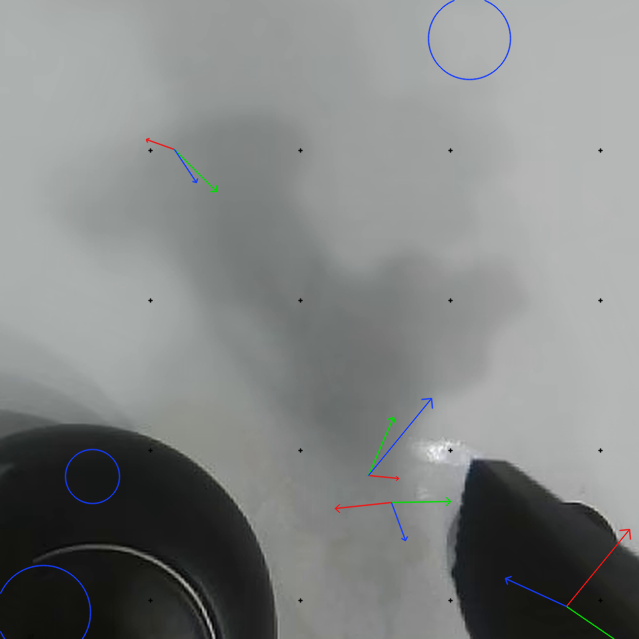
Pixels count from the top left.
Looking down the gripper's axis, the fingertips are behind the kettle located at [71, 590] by 0.093 meters.
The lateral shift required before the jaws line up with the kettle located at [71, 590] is 0.048 meters to the left.
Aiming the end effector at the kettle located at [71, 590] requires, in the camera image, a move down.
